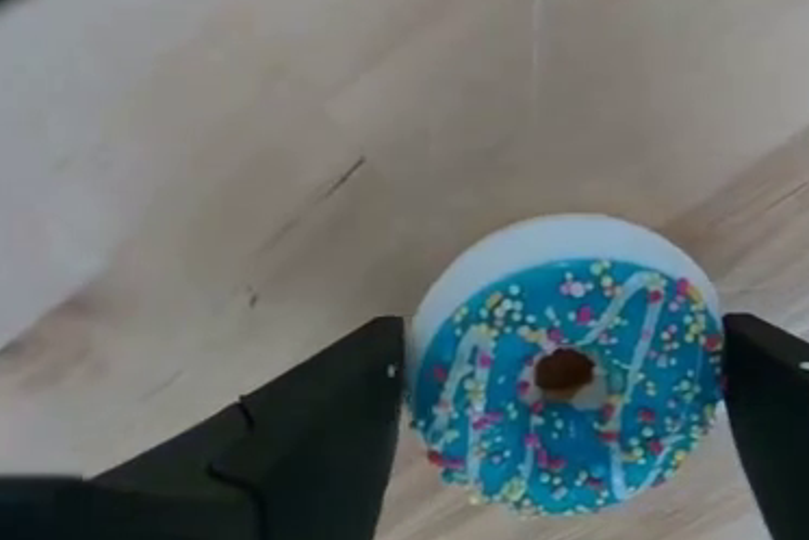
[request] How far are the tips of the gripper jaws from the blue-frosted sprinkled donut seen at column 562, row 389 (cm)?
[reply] 0.9 centimeters
